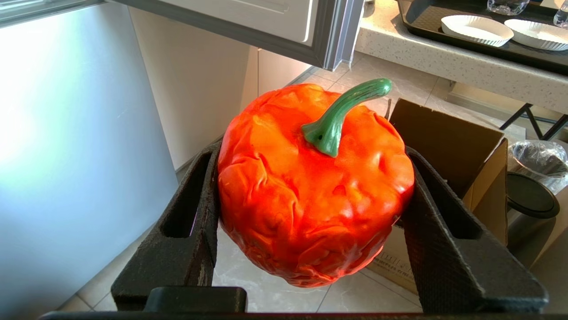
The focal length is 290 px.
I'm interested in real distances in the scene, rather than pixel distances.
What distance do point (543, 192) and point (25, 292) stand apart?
1696 mm

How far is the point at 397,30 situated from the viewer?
18.05 inches

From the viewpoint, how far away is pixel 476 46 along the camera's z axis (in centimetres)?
41.9

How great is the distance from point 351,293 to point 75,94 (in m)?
1.005

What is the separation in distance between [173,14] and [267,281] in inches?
33.74

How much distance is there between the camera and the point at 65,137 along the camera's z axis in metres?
0.680

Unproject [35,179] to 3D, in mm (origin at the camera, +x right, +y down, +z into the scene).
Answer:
(-584, 44, 662)

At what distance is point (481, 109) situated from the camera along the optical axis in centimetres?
194.7

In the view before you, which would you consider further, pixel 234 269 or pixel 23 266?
pixel 234 269

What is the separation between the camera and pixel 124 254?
1015mm

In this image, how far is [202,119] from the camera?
1.171m

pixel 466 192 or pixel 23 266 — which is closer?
pixel 23 266

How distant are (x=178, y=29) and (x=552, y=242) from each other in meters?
1.520

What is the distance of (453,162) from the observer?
44.80 inches

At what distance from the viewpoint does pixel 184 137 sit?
1123 mm

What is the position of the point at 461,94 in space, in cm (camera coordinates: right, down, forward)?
(125.5, -47.1, 196.9)

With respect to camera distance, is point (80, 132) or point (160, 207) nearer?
point (80, 132)

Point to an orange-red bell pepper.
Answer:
(301, 213)
